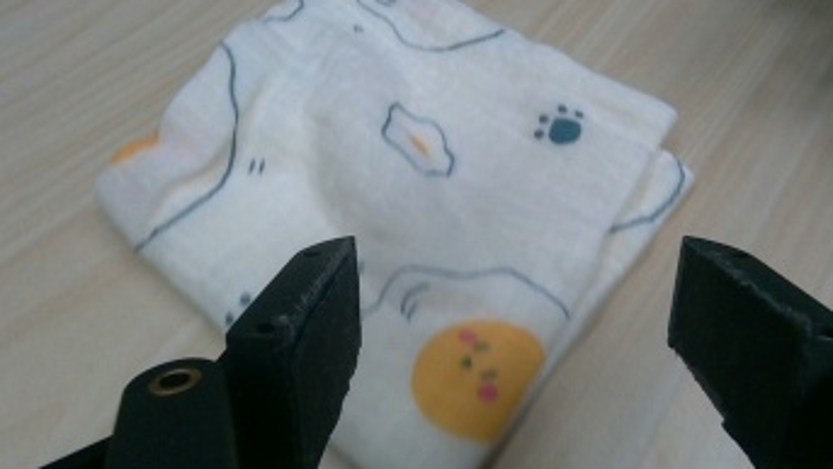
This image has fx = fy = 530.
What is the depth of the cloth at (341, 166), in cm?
16.9
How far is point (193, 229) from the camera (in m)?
0.155
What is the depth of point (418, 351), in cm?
13.9
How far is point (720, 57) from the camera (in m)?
0.222
